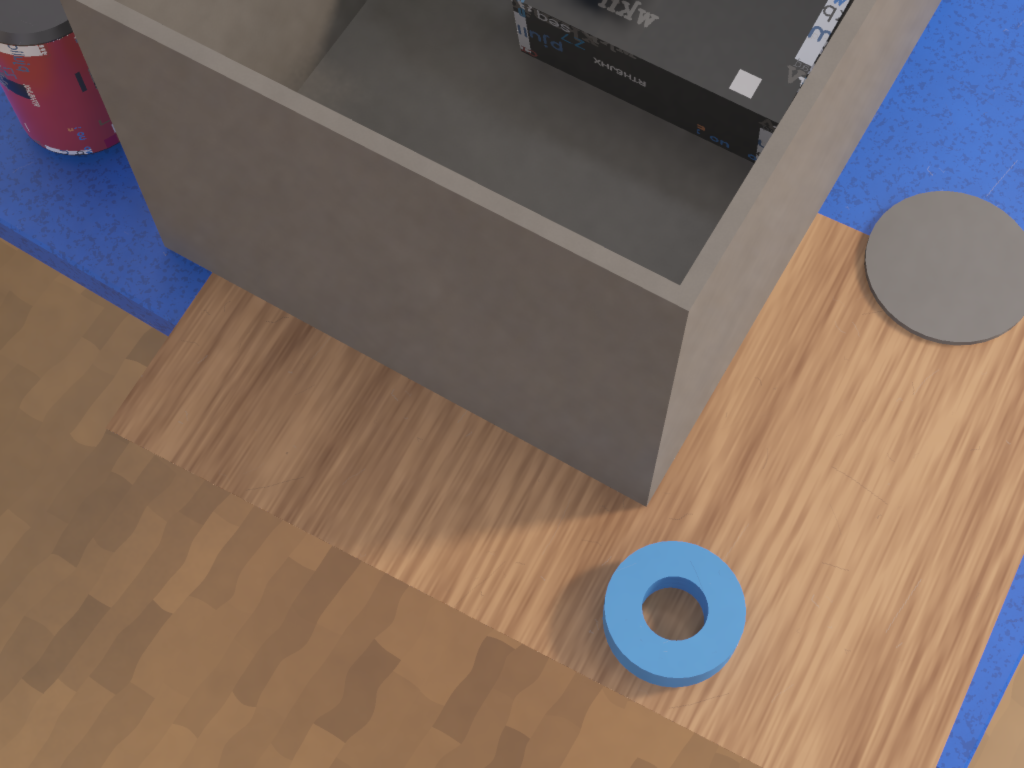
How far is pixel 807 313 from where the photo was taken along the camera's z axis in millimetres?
836

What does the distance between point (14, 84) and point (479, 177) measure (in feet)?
0.827

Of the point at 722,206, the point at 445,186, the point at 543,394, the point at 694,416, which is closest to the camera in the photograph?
the point at 445,186

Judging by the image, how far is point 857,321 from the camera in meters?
0.834

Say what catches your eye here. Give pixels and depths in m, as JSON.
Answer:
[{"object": "coaster", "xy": [948, 267], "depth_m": 0.842}]

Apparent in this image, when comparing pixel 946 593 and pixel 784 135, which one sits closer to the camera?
pixel 784 135

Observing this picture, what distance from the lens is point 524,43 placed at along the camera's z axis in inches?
35.04

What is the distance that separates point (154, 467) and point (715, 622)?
116.2cm

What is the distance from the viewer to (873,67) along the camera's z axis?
2.500 feet

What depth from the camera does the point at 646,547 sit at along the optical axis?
76.3cm

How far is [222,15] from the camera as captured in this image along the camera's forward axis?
30.45 inches

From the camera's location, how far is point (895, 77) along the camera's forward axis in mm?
891

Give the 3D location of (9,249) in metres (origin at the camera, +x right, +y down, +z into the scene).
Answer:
(-0.616, -0.165, 1.909)

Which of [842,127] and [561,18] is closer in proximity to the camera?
[842,127]

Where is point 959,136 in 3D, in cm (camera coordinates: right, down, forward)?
(25.3, -14.0, 88.2)

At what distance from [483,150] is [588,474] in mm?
202

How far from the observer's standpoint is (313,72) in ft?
2.945

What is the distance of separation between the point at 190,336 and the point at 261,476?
0.298 feet
